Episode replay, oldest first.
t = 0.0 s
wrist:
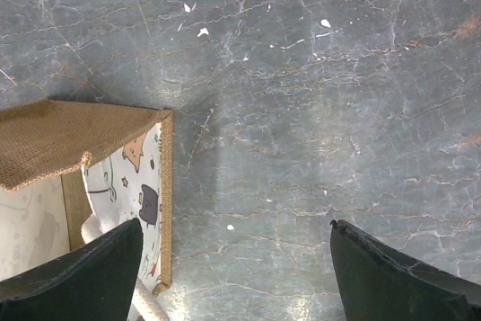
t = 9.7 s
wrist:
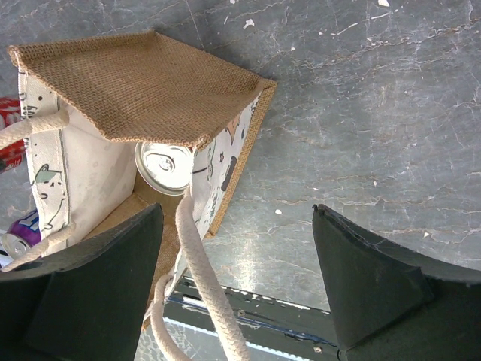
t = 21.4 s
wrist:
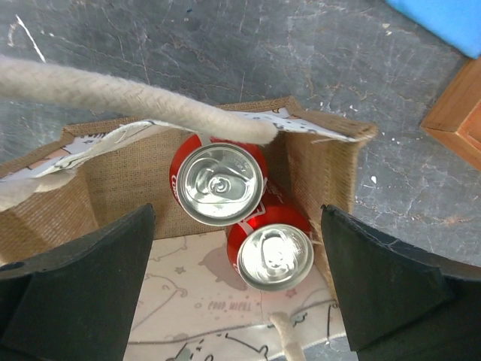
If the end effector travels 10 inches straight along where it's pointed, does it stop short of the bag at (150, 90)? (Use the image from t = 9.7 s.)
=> Nope
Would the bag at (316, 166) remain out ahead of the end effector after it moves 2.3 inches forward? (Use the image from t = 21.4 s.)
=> Nope
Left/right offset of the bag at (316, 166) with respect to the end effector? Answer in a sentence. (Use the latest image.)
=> Taken left-right from the claw, the bag at (316, 166) is located 1.9 inches right.
